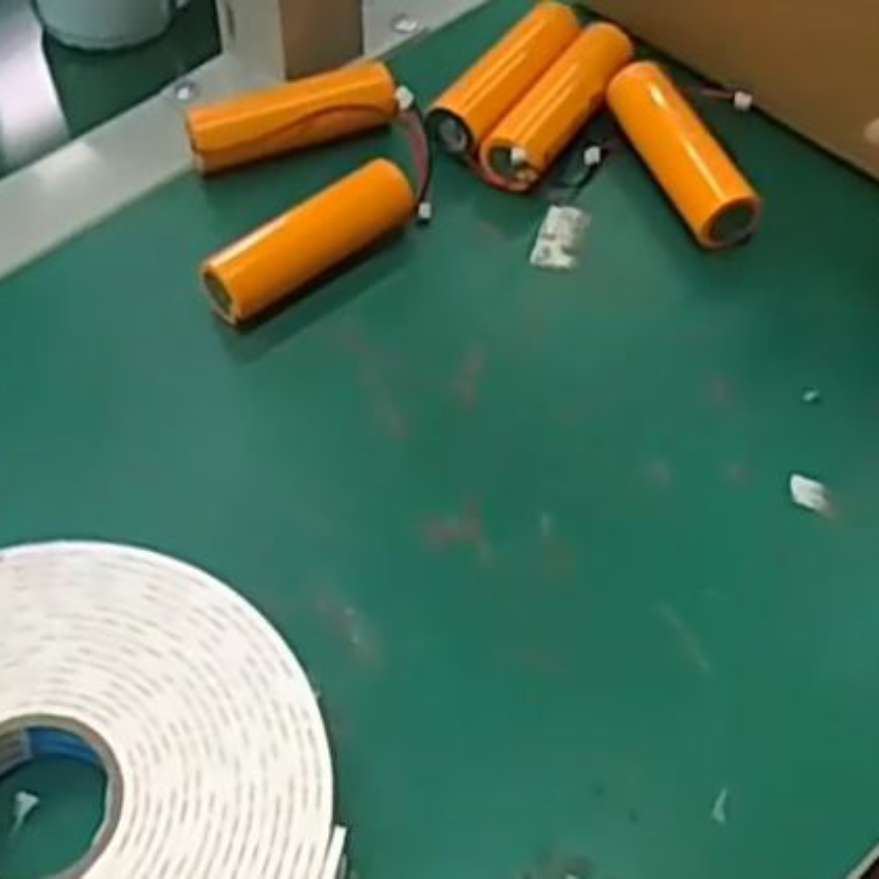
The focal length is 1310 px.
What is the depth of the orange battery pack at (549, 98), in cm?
44.7
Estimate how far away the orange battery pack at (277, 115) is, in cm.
45.0
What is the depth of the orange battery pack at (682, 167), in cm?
43.4
